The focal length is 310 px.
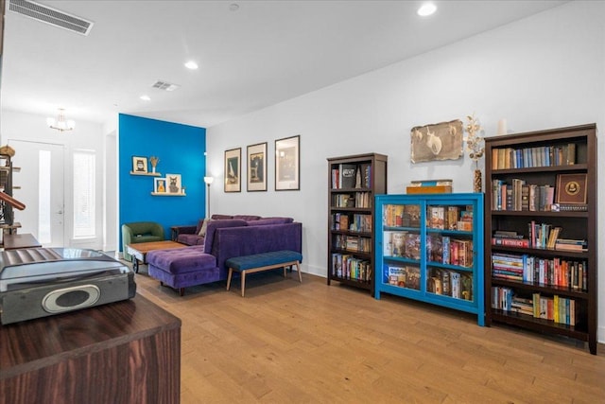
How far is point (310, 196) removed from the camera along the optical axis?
16.5 feet

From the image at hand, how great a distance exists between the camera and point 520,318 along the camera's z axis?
2.76m

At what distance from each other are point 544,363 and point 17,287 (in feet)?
10.1

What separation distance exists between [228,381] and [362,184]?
277 centimetres

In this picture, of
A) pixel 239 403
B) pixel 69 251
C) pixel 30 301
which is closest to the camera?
pixel 30 301

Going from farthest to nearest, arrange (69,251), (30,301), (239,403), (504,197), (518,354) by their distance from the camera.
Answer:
(504,197), (518,354), (239,403), (69,251), (30,301)

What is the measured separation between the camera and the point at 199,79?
450cm

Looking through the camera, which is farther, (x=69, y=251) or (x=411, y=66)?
(x=411, y=66)

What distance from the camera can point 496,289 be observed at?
9.73 ft

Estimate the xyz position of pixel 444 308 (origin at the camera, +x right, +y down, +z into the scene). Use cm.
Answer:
(158, 119, 341)

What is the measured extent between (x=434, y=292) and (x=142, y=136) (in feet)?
20.0

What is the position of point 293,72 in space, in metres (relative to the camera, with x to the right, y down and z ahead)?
(-0.12, -1.80, 4.25)

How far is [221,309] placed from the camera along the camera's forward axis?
336cm

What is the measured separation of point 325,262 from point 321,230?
1.65 ft

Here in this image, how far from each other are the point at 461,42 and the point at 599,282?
2707 mm

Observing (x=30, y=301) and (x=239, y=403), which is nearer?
(x=30, y=301)

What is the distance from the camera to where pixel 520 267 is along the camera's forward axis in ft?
9.25

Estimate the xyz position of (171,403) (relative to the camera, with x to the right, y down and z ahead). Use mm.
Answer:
(-333, 512, 779)

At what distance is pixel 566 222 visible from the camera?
2781mm

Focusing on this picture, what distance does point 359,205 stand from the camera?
4125 mm

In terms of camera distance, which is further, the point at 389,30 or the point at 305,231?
the point at 305,231

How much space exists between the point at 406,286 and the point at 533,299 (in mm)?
1183

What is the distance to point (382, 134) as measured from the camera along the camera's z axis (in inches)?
163
